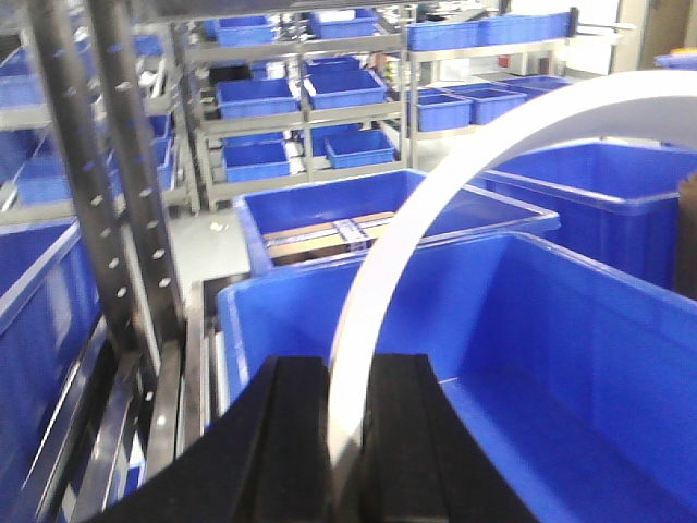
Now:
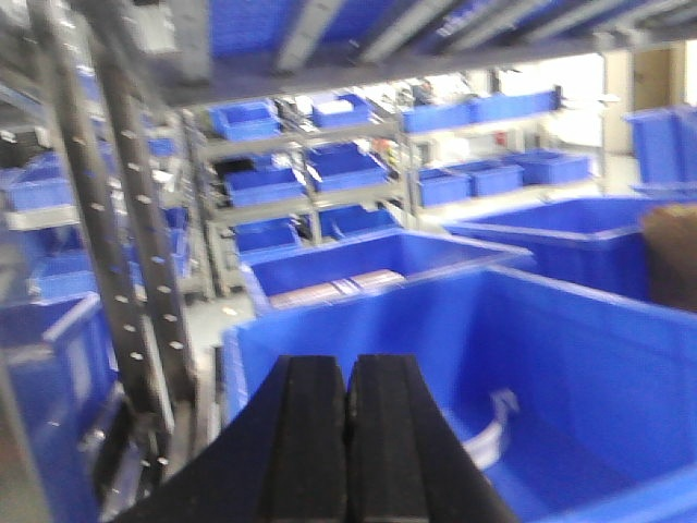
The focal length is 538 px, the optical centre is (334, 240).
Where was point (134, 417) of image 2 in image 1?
[118, 356]
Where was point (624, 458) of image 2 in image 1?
[649, 459]
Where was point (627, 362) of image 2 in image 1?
[673, 367]
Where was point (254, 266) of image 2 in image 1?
[247, 198]
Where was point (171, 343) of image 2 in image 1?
[159, 283]
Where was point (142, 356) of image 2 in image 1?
[126, 290]
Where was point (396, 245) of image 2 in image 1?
[401, 185]
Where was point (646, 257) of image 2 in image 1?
[678, 227]
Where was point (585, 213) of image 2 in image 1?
[603, 161]
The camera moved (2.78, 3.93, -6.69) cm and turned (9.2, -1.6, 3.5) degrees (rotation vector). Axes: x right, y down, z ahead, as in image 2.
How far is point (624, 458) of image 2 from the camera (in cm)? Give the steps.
In image 1: (649, 459)
Lens distortion: small
With the camera's turn undone = (649, 459) rotated by (-9.2, 1.6, -3.5) degrees = (714, 550)
Parallax in y = 550 - 458 = 92 px
Pixels from centre = 550 - 240 = 310 px
Depth = (focal length * move down - pixels from centre * move ahead) / parallax = (538 * 3.93 - 310 * (-6.69)) / 92 = (2114.34 - (-2073.9)) / 92 = 4188.24 / 92 = 45.5 cm
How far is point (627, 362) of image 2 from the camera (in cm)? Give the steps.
In image 1: (673, 367)
Lens distortion: small
With the camera's turn undone = (673, 367) rotated by (-9.2, 1.6, -3.5) degrees = (723, 443)
Parallax in x = 723 - 627 = 96 px
Pixels from centre = 723 - 334 = 389 px
Depth = (focal length * move right - pixels from centre * move ahead) / parallax = (538 * 2.78 - 389 * (-6.69)) / 96 = (1495.64 - (-2602.41)) / 96 = 4098.05 / 96 = 42.7 cm
